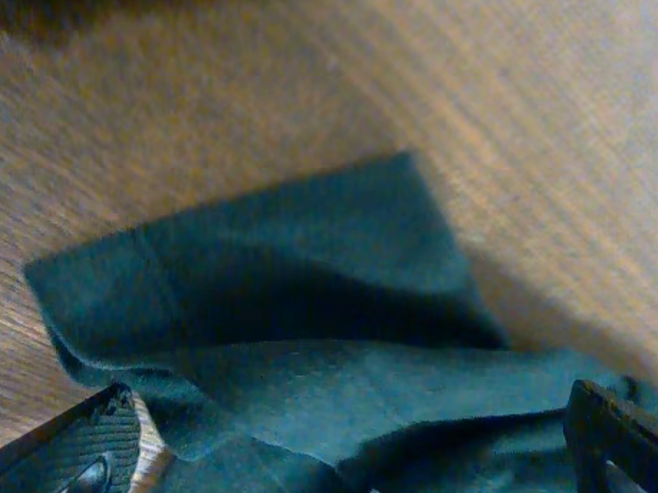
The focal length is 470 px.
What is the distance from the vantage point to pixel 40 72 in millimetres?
99

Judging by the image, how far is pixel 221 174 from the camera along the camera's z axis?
0.114 m

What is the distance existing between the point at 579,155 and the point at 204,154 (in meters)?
0.124

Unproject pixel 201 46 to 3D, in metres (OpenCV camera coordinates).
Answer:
(-0.030, -0.047, 0.110)

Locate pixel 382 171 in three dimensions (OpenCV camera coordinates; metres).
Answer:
(0.015, -0.021, 0.128)

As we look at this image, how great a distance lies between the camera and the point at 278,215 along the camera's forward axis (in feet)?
0.389

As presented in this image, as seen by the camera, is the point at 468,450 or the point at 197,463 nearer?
the point at 197,463

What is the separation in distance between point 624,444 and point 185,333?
3.64 inches

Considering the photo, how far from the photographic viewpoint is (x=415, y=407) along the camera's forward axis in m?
0.127

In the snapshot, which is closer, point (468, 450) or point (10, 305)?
point (10, 305)

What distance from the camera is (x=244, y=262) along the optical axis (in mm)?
117

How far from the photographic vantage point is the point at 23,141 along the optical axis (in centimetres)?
9.9

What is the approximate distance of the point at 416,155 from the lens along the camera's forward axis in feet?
0.434

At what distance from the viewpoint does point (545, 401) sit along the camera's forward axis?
5.56 inches

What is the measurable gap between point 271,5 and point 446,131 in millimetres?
59

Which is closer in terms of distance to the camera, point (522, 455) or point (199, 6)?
point (199, 6)

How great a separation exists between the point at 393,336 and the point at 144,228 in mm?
71

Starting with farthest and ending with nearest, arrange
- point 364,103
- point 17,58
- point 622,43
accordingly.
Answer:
point 622,43 → point 364,103 → point 17,58

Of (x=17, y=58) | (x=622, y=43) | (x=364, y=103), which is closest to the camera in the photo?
(x=17, y=58)

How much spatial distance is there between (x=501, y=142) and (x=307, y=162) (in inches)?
2.52

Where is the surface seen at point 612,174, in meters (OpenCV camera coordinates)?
(0.102, -0.026, 0.161)

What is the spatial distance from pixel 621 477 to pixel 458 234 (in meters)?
0.077

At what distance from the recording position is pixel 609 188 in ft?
0.527
